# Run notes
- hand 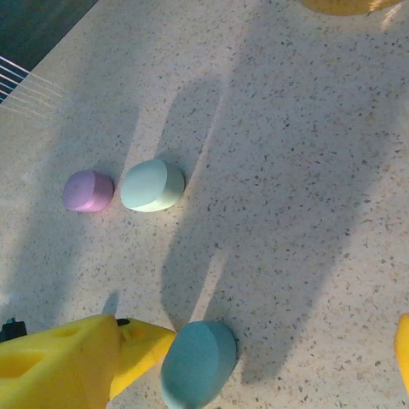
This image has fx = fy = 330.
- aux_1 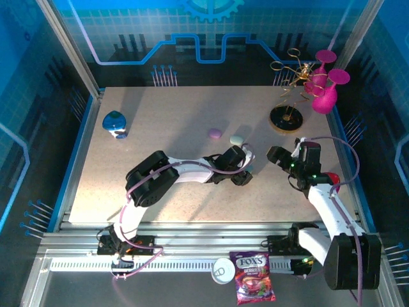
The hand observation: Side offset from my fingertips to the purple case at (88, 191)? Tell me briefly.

162 mm left.

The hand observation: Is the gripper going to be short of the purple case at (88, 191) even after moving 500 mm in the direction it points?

no

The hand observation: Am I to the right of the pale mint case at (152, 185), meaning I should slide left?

yes

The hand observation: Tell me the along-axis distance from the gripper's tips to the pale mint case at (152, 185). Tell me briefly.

182 mm or so.

